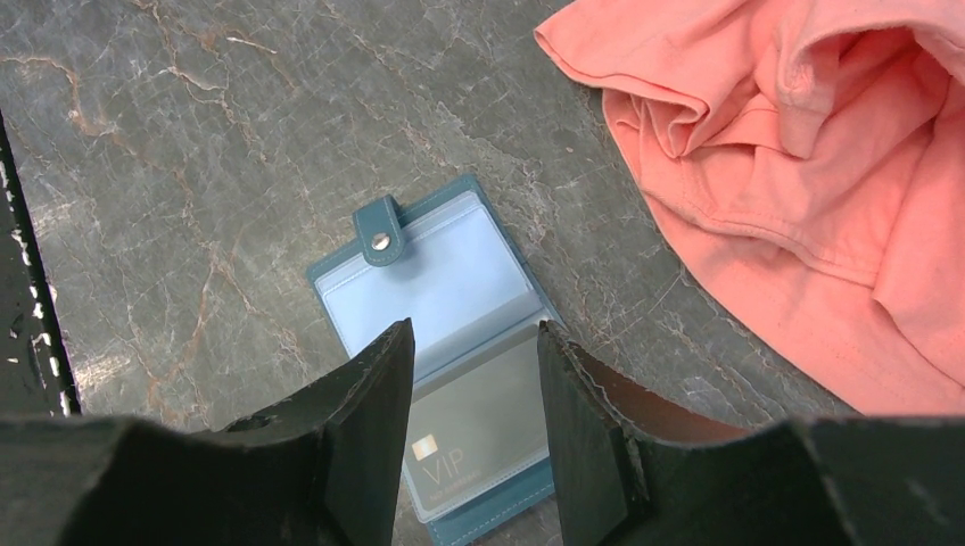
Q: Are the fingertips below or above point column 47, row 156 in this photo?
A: below
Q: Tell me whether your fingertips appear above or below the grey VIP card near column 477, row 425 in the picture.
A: above
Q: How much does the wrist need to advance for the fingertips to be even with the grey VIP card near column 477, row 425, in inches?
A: 0.4 inches
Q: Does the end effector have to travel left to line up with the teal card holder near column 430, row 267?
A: yes
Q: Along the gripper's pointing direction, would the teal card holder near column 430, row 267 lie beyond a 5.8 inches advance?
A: no
